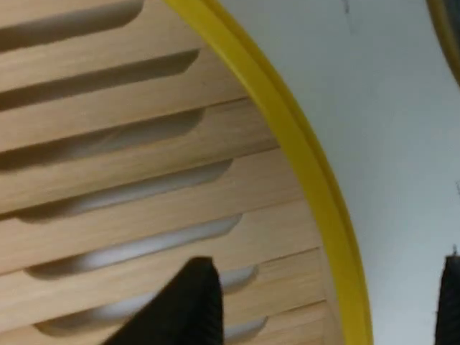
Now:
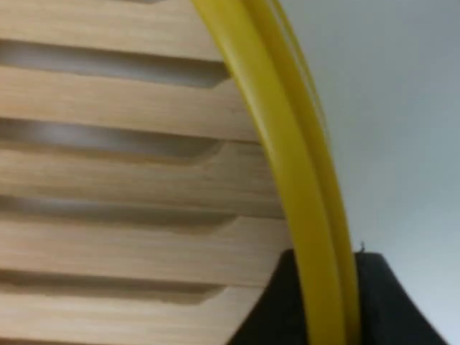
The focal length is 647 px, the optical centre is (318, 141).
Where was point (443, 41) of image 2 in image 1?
[337, 45]
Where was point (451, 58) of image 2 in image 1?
[345, 57]
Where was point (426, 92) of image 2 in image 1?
[329, 84]
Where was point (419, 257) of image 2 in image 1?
hidden
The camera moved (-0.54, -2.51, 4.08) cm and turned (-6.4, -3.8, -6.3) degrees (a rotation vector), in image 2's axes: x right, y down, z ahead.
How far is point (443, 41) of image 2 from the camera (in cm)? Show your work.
Same point in image 1: (337, 45)
Lens distortion: small
Without the rotation = (337, 45) rotated by (6.4, 3.8, 6.3) degrees = (396, -26)
Shift in y = -26 - 41 = -67 px
Pixels from centre = -26 - 141 = -167 px
Depth = (focal length × move down - pixels from centre × move ahead) / shift = (647 × (-2.51) - (-167) × 4.08) / (-67) = (-1623.97 - (-681.36)) / (-67) = -942.61 / (-67) = 14.1 cm
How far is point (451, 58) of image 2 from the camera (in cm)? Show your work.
Same point in image 1: (345, 57)
Lens distortion: small
Without the rotation = (345, 57) rotated by (6.4, 3.8, 6.3) degrees = (403, -12)
Shift in y = -12 - 58 = -70 px
Pixels from centre = -12 - 141 = -153 px
Depth = (focal length × move down - pixels from centre × move ahead) / shift = (647 × (-2.51) - (-153) × 4.08) / (-70) = (-1623.97 - (-624.24)) / (-70) = -999.73 / (-70) = 14.3 cm
